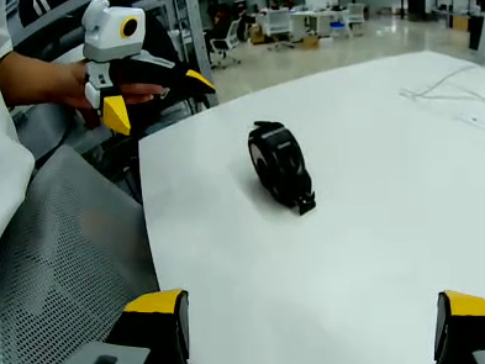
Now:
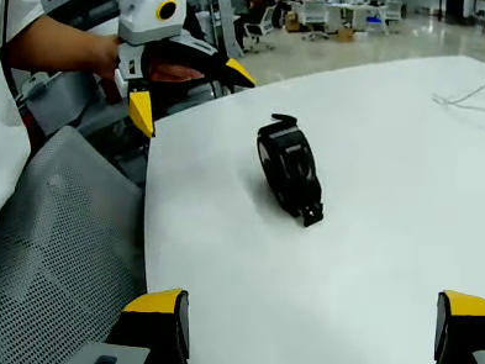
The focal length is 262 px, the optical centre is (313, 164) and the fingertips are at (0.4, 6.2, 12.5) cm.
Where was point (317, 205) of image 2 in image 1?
[309, 194]
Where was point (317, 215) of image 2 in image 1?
[310, 203]
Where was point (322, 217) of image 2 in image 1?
[315, 205]
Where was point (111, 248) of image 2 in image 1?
[117, 260]
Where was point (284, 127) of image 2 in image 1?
[272, 128]
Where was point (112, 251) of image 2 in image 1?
[118, 263]
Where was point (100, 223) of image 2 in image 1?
[104, 237]
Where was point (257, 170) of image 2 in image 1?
[249, 170]
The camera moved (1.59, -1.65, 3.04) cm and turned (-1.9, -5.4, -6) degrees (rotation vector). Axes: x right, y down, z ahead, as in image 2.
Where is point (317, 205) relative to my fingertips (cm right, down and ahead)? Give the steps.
In image 1: (309, 194)
Lens distortion: small
Without the rotation = (309, 194) rotated by (1.9, 5.4, 6) degrees = (331, 186)
Parallax in y = 186 − 205 = -19 px
Pixels from centre = 186 − 164 = 22 px
Depth = (focal length × move down − pixels from centre × move ahead) / parallax = (262 × (-1.65) − 22 × 3.04) / (-19) = (-432.3 − 66.88) / (-19) = -499.18 / (-19) = 26.3 cm
Right of the camera = (x − centre x) × depth / focal length = (317 − 313) × 26.3 / 262 = 0.4 cm
Down from the camera = (y − centre y) × depth / focal length = (205 − 164) × 26.3 / 262 = 4.1 cm
From the fingertips = (right, down, depth) − fingertips = (0.4, 4.1, 26.3) − (0.4, 6.2, 12.5) = (0.0, -2.1, 13.8) cm
Would the fingertips close on that exact spot? no
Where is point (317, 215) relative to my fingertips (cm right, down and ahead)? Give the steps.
In image 1: (310, 203)
Lens distortion: small
Without the rotation = (310, 203) rotated by (1.9, 5.4, 6) degrees = (331, 195)
Parallax in y = 195 − 215 = -20 px
Pixels from centre = 195 − 164 = 31 px
Depth = (focal length × move down − pixels from centre × move ahead) / parallax = (262 × (-1.65) − 31 × 3.04) / (-20) = (-432.3 − 94.24) / (-20) = -526.54 / (-20) = 26.3 cm
Right of the camera = (x − centre x) × depth / focal length = (317 − 313) × 26.3 / 262 = 0.4 cm
Down from the camera = (y − centre y) × depth / focal length = (215 − 164) × 26.3 / 262 = 5.1 cm
From the fingertips = (right, down, depth) − fingertips = (0.4, 5.1, 26.3) − (0.4, 6.2, 12.5) = (0.0, -1.1, 13.8) cm
Would the fingertips close on that exact spot? no
